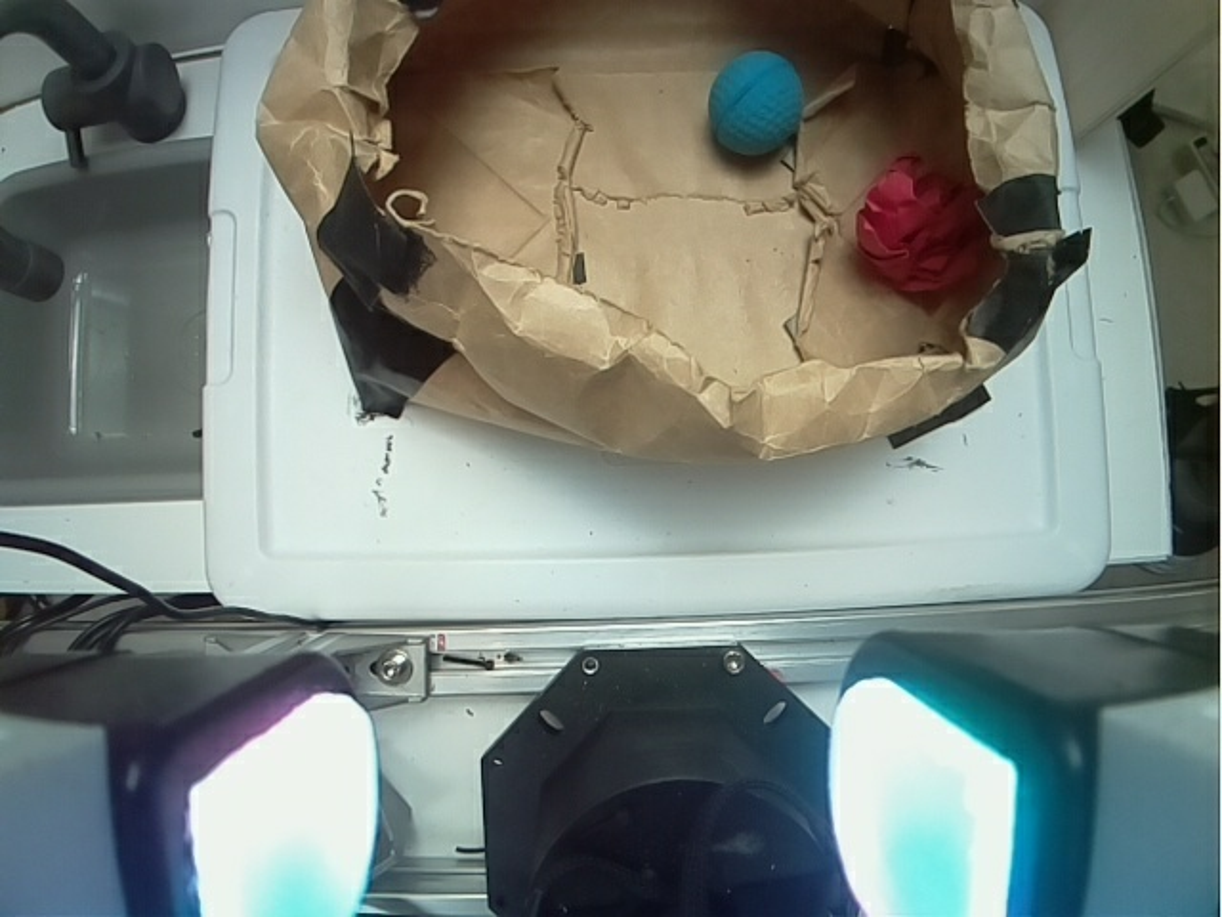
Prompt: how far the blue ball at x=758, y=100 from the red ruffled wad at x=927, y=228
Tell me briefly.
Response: 0.089 metres

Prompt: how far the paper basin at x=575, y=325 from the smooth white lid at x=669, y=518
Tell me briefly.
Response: 0.122 metres

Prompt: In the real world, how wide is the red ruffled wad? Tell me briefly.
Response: Maybe 0.055 metres.

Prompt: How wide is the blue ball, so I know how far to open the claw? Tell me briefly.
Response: Something like 0.040 metres.

